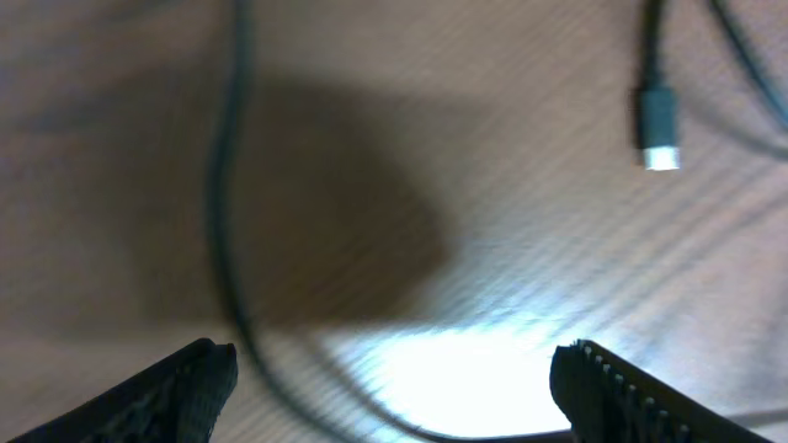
With respect to the gripper tips, the lateral displacement of the plug at pixel (660, 123) is 9.2 centimetres to the right.
For the fingertips to be even with the plug at pixel (660, 123), the arm must advance 6.8 centimetres.
